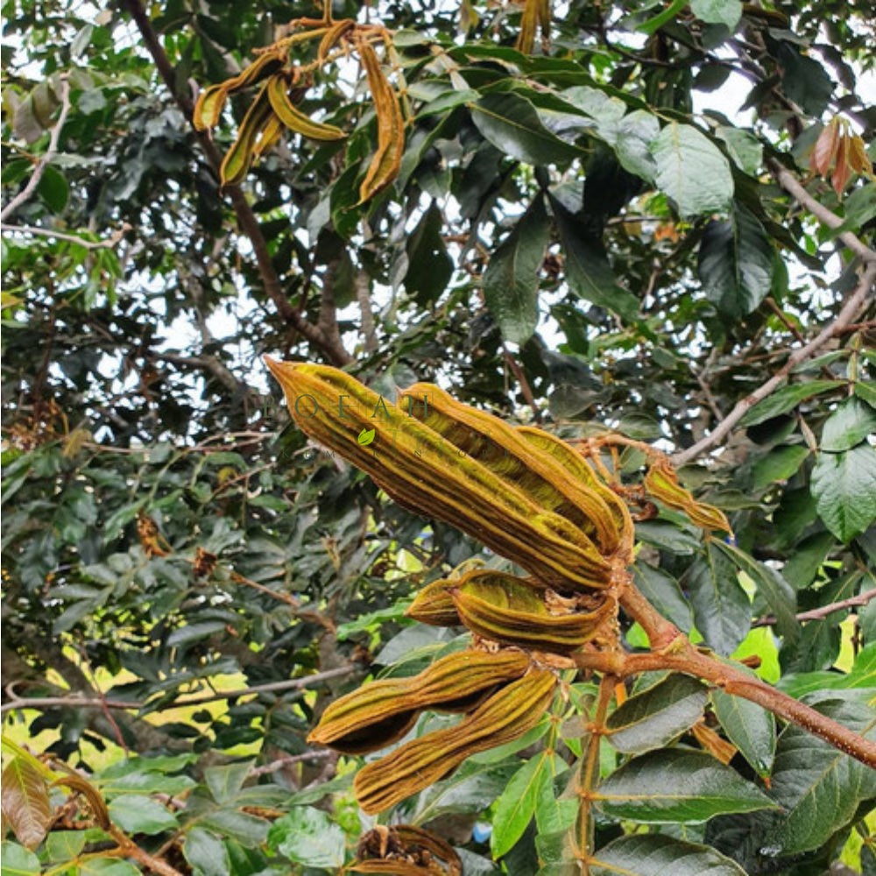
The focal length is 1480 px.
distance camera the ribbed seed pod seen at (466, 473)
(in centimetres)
Approximately 51.6 centimetres.

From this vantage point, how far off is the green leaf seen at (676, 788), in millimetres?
Approximately 564 millimetres.

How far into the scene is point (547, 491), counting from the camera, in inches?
Approximately 21.3 inches.

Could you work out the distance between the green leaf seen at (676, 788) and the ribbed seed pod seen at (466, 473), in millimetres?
Approximately 153 millimetres.

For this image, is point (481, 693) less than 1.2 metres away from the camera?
Yep.

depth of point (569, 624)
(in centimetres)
Approximately 52.8 centimetres.

